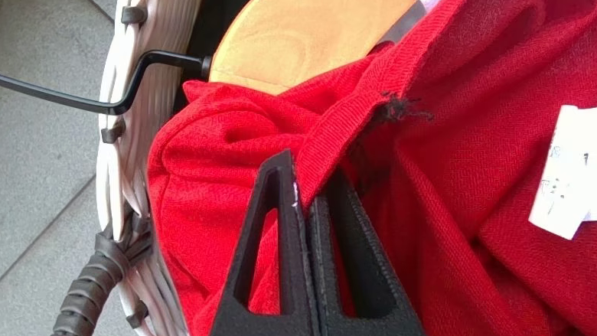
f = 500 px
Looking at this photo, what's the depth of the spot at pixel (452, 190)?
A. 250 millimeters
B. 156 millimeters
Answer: B
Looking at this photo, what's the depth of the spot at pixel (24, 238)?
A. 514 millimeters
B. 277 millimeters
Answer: A
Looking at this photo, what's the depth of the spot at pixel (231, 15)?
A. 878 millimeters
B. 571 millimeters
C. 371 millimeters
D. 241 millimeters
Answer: D
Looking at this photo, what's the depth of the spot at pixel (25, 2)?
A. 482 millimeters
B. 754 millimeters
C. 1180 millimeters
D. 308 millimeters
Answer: A
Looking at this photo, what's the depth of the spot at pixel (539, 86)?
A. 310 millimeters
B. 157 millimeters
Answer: B
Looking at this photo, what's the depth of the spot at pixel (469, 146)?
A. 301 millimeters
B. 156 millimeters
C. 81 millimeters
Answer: B
